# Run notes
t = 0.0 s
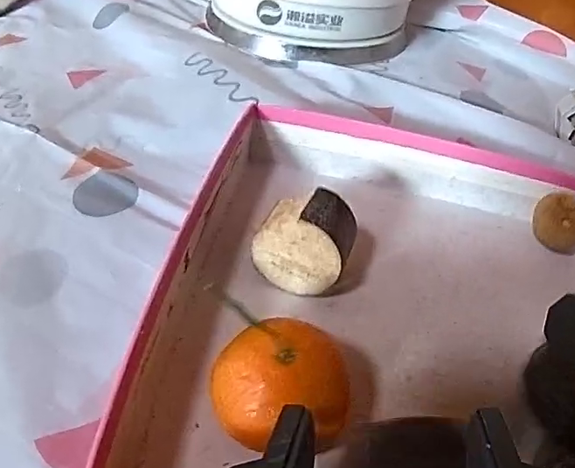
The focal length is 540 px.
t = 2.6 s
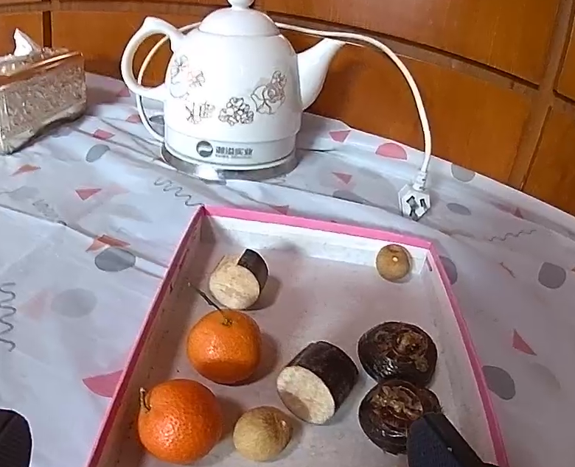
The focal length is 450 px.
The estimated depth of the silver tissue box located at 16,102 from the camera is 45.1 centimetres.
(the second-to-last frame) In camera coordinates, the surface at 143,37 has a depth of 33.5 centimetres.
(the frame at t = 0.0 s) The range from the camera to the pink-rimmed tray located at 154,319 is 15.6 centimetres.
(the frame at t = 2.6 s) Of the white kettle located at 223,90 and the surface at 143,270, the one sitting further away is the white kettle located at 223,90.
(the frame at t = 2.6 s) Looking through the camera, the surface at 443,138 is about 54.3 centimetres away.
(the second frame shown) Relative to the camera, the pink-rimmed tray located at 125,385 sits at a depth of 19.1 centimetres.
